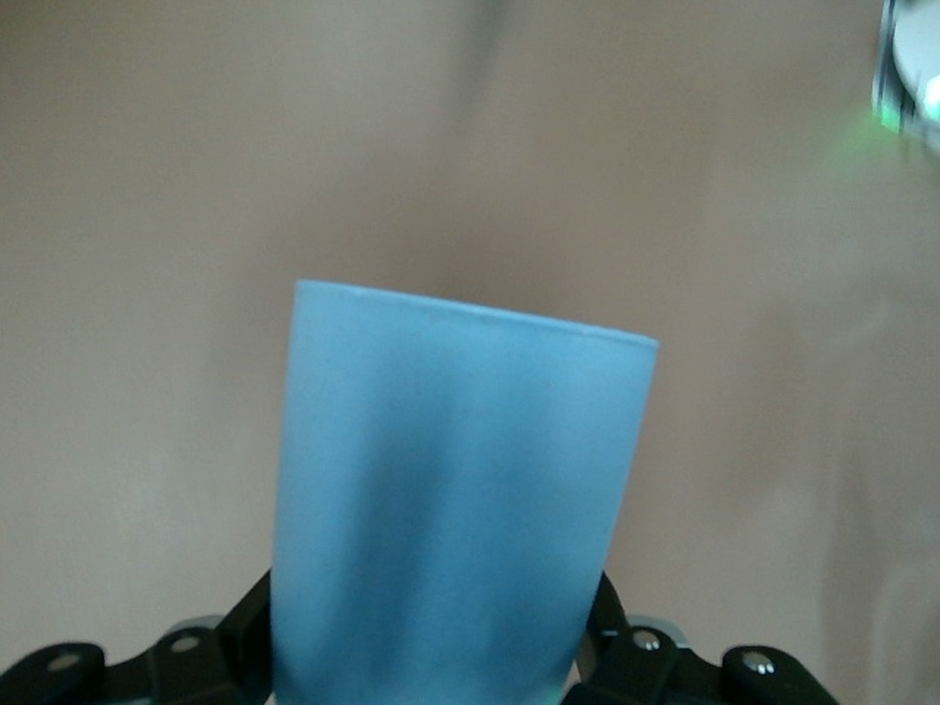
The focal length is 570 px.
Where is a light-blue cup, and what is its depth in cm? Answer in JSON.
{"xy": [458, 444], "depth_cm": 9.1}
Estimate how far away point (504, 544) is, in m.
0.10
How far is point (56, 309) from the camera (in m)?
0.38
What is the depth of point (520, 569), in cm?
10.0
